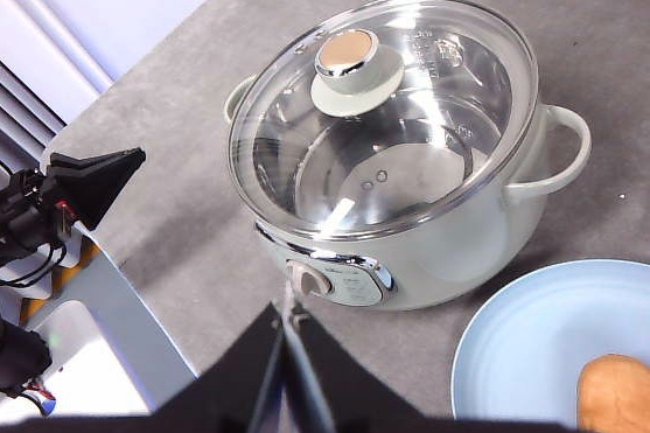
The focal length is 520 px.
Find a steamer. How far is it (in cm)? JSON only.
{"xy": [463, 237], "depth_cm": 35.6}
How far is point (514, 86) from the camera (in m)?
0.369
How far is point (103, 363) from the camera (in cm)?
60.9
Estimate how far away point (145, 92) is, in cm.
78.7
